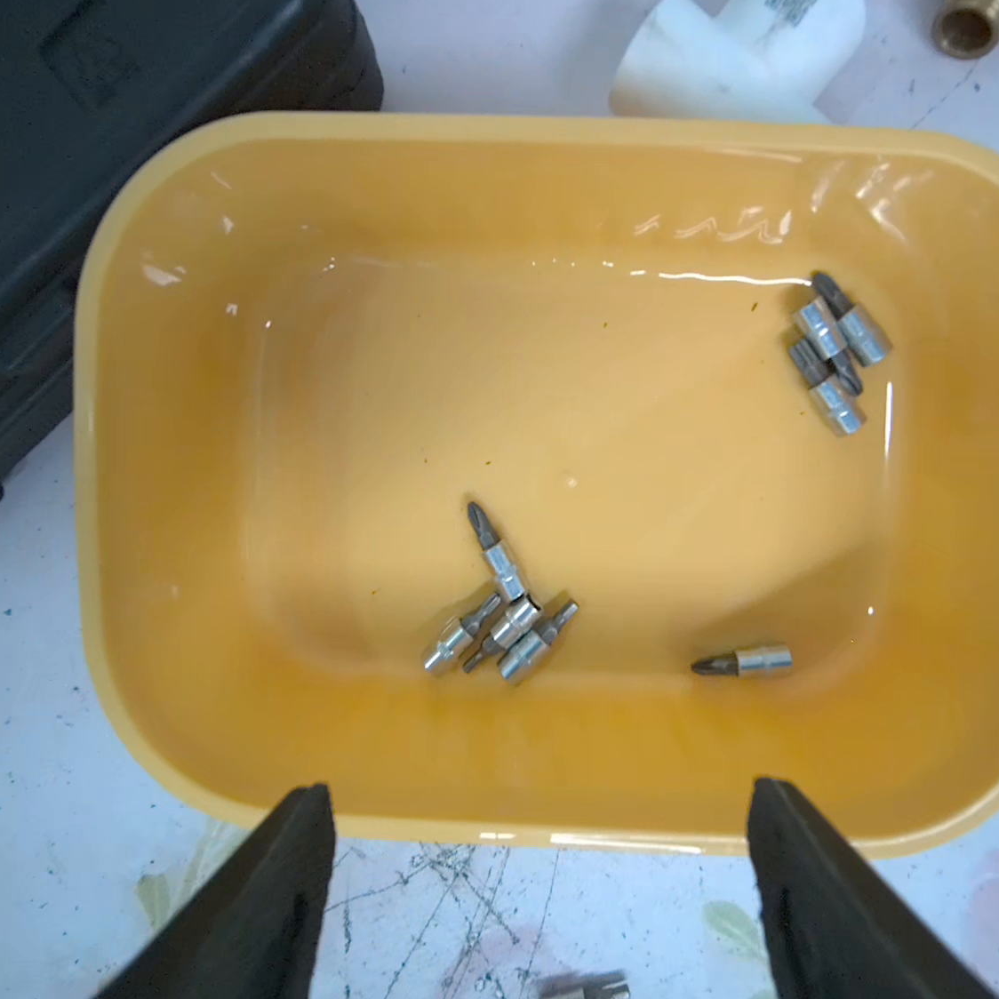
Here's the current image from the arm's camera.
- need to line the fingers up with the white plastic tee pipe fitting, which way, left or right?
- Right.
- Along the gripper's axis, how far is the shallow yellow plastic storage box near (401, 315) ahead of the jaws?
- 14.3cm.
- How far apart sideways are the gripper tips and the shallow yellow plastic storage box, and in what direction?
- 4.7cm to the left.
- Where does the shallow yellow plastic storage box lie vertically with respect to the gripper's line of approach, according to the wrist camera?
- 4.4cm up.
- How far do you have to raise or lower the gripper, in its own frame, to point straight at the white plastic tee pipe fitting?
- 11.0cm up.
